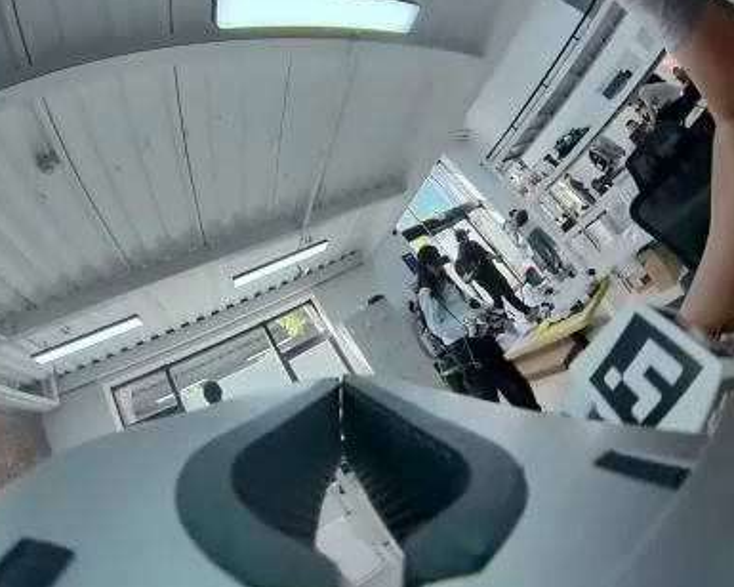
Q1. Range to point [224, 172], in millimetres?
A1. Around 2002mm.

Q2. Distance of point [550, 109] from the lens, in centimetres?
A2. About 199.9cm.

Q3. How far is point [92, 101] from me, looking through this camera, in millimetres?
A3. I'd say 925mm.

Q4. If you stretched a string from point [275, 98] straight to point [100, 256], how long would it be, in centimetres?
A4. Around 198.8cm.

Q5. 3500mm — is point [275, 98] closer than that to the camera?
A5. Yes.

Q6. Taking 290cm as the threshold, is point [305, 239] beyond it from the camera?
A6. Yes.

